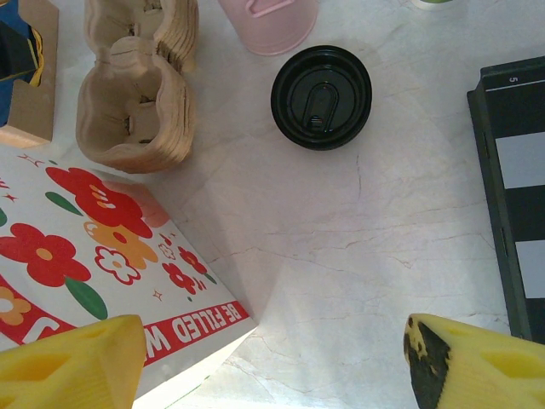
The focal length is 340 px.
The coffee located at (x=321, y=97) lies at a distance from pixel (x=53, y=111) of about 0.367 m.
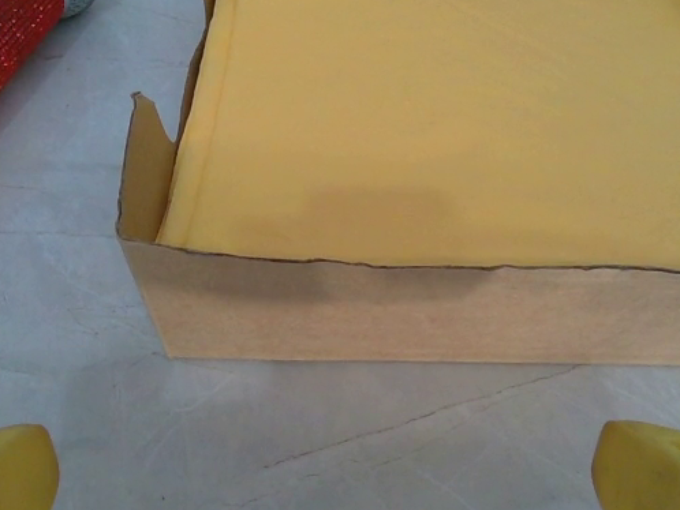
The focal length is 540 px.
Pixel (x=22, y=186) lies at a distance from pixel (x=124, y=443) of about 0.112 m.
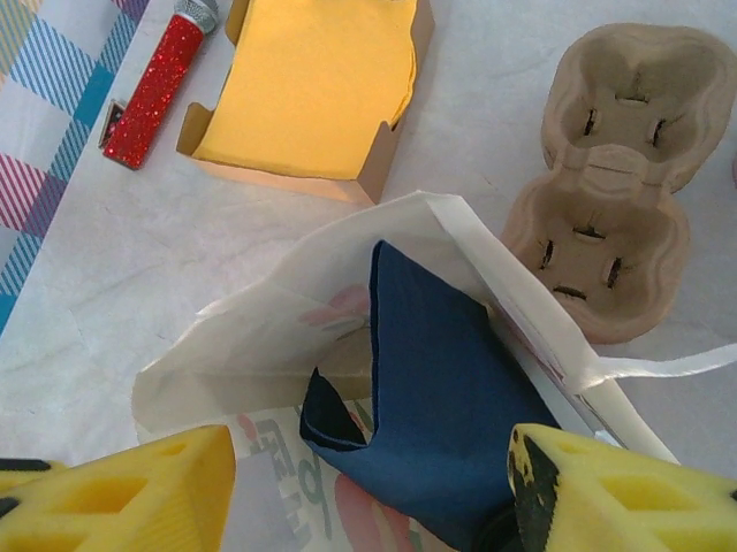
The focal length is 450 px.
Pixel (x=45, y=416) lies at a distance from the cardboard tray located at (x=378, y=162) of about 0.461 m.
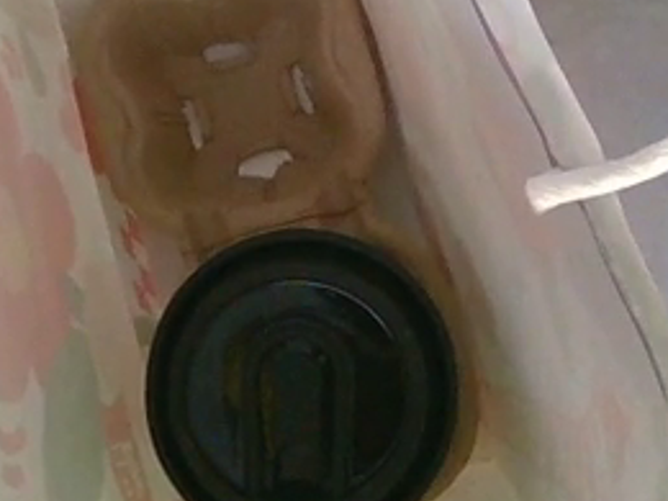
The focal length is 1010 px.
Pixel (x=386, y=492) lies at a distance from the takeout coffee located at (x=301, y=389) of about 0.036 m.
